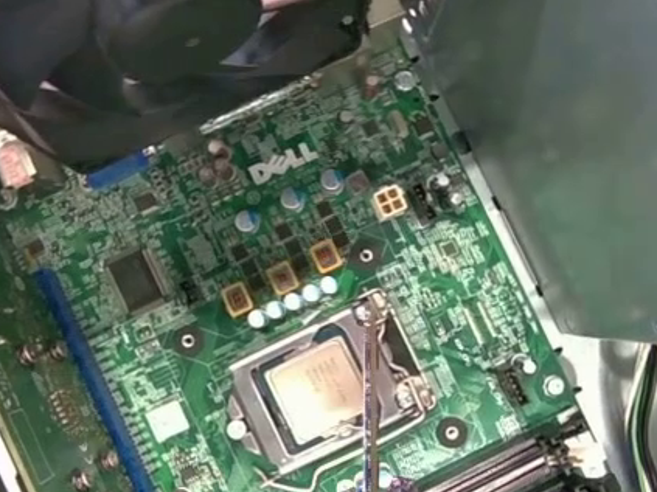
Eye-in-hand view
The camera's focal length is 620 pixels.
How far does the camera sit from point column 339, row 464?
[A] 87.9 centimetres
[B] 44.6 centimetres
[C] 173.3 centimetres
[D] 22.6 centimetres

[D] 22.6 centimetres

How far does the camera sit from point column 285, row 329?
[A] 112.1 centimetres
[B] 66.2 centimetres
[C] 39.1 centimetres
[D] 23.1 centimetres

[D] 23.1 centimetres

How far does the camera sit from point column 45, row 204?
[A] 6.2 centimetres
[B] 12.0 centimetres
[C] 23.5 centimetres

[C] 23.5 centimetres

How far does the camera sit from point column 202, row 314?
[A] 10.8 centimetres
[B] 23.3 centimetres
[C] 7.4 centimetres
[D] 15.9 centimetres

[B] 23.3 centimetres

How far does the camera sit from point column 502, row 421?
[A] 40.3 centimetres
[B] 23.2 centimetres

[B] 23.2 centimetres

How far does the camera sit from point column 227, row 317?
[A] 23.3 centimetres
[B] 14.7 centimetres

[A] 23.3 centimetres

